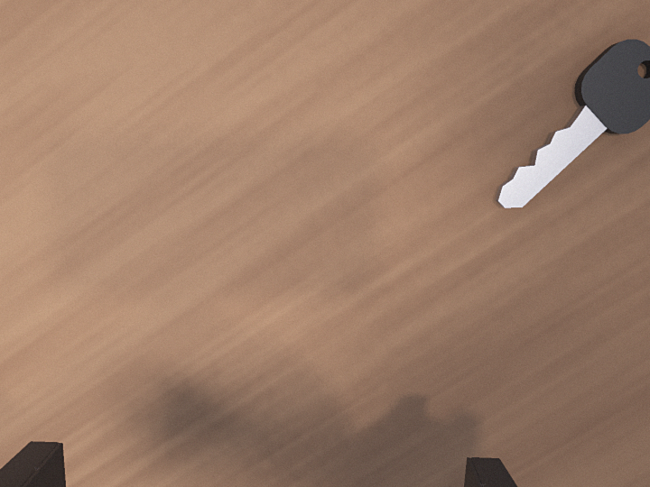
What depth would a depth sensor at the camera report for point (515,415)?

About 14.5 cm.

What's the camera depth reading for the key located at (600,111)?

Roughly 12.7 cm from the viewpoint.

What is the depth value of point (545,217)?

I'd estimate 13.6 cm.

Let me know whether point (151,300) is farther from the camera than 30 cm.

no

